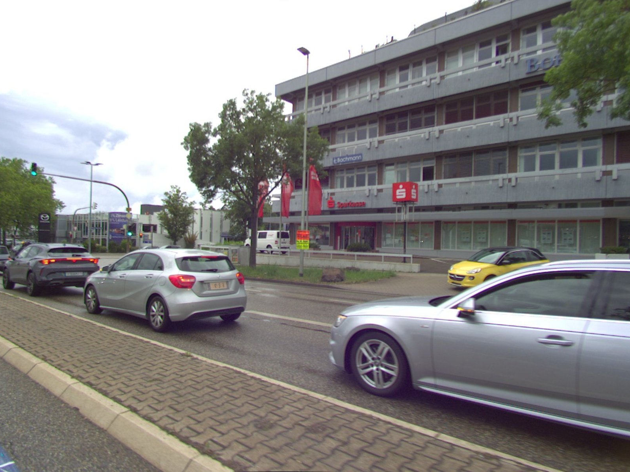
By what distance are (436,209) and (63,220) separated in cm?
7286

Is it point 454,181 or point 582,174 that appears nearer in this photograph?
point 582,174

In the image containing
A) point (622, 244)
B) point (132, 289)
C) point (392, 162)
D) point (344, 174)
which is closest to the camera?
point (132, 289)

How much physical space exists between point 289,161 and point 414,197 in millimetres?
6999

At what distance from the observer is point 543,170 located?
25049 millimetres

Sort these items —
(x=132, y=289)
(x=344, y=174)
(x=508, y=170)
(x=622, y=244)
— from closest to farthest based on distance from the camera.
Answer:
(x=132, y=289), (x=622, y=244), (x=508, y=170), (x=344, y=174)

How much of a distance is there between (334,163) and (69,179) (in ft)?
68.5

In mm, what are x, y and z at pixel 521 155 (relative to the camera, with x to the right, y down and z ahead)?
(13657, -5212, 27115)

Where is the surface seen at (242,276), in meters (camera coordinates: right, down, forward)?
(-1.39, 0.76, 7.46)

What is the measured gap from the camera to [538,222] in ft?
86.6

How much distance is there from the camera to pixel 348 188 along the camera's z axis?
34.0 metres

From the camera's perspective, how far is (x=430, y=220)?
29.2 meters

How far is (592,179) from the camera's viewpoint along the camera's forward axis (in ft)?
77.5

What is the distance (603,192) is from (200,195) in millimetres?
22739

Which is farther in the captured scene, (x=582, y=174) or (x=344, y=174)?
(x=344, y=174)

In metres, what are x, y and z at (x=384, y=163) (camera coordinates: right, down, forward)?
(5.81, -5.90, 33.45)

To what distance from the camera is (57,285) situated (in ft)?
35.0

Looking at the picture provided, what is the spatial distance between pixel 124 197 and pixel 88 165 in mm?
16272

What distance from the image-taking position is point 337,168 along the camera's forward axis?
36249 millimetres

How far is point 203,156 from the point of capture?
21.3m

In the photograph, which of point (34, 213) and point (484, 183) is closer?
point (484, 183)

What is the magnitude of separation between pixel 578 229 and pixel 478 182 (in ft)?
21.5

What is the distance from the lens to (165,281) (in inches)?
256
